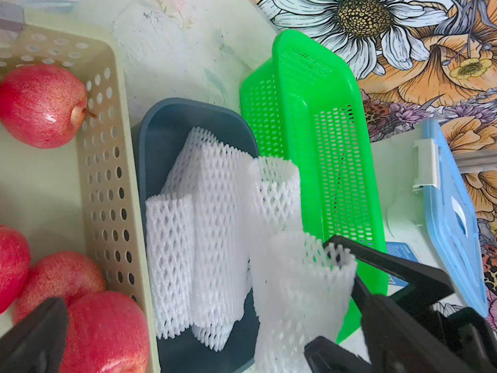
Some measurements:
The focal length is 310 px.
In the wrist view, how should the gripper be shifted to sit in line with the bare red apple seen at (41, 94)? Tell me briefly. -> Just 12.7cm left and 1.7cm up.
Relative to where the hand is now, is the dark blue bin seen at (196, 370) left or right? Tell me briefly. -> My answer: left.
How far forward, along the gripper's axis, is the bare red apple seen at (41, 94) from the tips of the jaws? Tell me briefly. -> About 14.9cm.
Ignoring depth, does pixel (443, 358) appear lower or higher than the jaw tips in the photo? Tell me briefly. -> Pixel (443, 358) is lower in the photo.
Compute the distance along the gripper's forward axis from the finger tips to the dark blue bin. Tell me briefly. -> The dark blue bin: 10.2cm.
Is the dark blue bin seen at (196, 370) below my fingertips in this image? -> Yes.
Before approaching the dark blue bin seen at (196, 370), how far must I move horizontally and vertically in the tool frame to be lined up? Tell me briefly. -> Move the gripper 2.1cm left and 21.7cm down.
